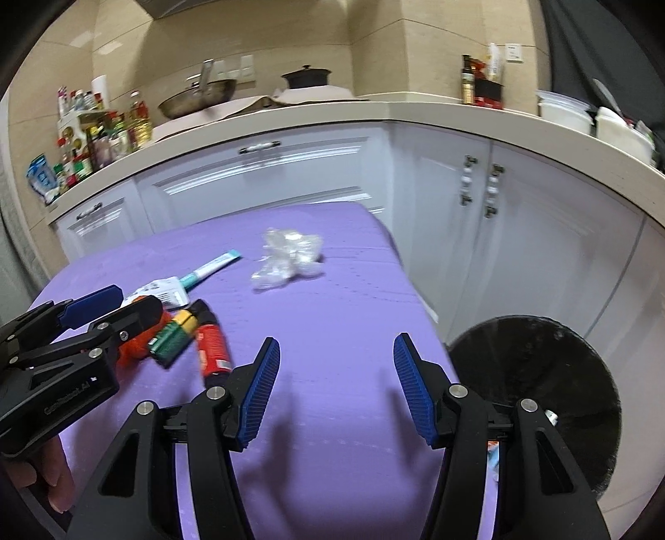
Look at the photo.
[request] Between the spot at pixel (197, 269) and the spot at pixel (397, 308), what's closest to the camera?
[reply] The spot at pixel (397, 308)
[request] Find out if the black trash bin at (536, 374) is farther than 63 centimetres from the camera
Write 1 for yes and 0 for no.
[reply] 0
[request] For this image, determine the depth of the spot at pixel (304, 338). Give it in cm. No need to be exact. Don't use digits.
[reply] Nineteen centimetres
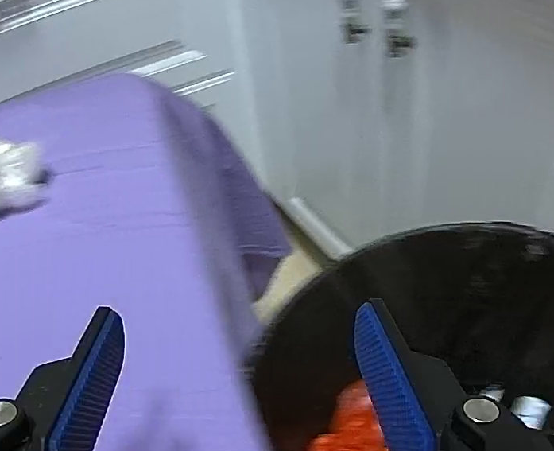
[request] Between the black trash bin at (508, 298) and the spot at pixel (441, 143), what's closest to the camera?
[reply] The black trash bin at (508, 298)
[request] Find out if the spot at pixel (284, 153) is farther than 200 centimetres from the camera
Write 1 for yes and 0 for no.
[reply] 0
[request] For this image, determine the depth of the spot at pixel (59, 244). Give it in cm. No need to be exact. Don't use digits.
[reply] Twenty-four centimetres
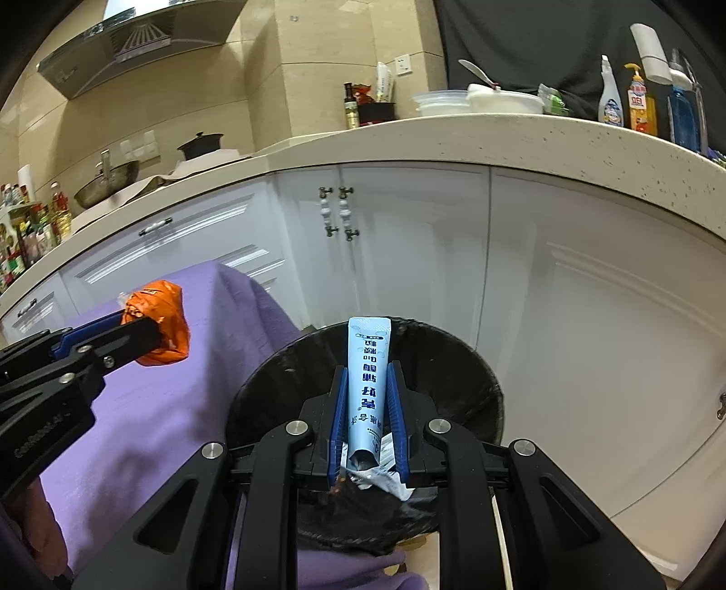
[request] Between the black bin at (454, 363) and the blue tube at (367, 363), what's closest to the camera?
[reply] The blue tube
[request] Find out if the spot at pixel (434, 365) is farther than 80 centimetres from the camera
Write 1 for yes and 0 for no.
[reply] 0
[request] For this image, determine the depth of the spot at pixel (585, 402). Give it in cm. No need to be exact. Don't use digits.
[reply] Twenty-eight centimetres
